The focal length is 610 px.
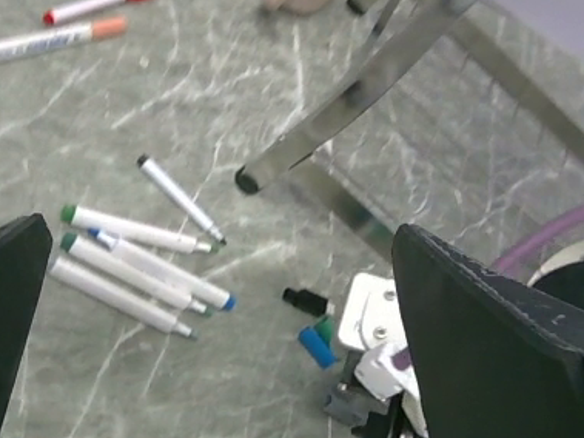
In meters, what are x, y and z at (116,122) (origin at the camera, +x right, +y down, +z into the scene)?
(-0.128, -0.070, 0.428)

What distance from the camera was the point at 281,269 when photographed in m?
0.47

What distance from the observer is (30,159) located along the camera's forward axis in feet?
1.26

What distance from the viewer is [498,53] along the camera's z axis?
0.60 m

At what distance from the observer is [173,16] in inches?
19.23

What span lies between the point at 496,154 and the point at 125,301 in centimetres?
45.2

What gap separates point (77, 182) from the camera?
1.305 feet

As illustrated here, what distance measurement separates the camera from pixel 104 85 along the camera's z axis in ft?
1.42

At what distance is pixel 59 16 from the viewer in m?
0.42

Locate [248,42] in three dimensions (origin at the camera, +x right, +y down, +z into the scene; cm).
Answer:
(-3.9, -15.7, 52.6)

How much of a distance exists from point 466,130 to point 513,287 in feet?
1.91

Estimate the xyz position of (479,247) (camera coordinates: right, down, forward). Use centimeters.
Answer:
(18.1, 2.6, 60.3)

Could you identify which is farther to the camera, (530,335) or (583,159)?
(583,159)

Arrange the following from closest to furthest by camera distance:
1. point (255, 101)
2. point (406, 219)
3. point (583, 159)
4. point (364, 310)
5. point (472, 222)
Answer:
point (364, 310) → point (255, 101) → point (406, 219) → point (472, 222) → point (583, 159)

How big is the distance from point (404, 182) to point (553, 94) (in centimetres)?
33.9

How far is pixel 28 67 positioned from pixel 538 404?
0.41 meters

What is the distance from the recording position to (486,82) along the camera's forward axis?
0.71 metres

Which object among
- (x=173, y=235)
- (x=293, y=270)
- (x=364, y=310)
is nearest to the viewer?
(x=364, y=310)

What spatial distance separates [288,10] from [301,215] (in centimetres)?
20.9

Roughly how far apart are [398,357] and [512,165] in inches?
17.74

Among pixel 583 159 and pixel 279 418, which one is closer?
pixel 279 418

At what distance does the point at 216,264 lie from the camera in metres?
0.44

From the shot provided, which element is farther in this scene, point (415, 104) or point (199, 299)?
point (415, 104)
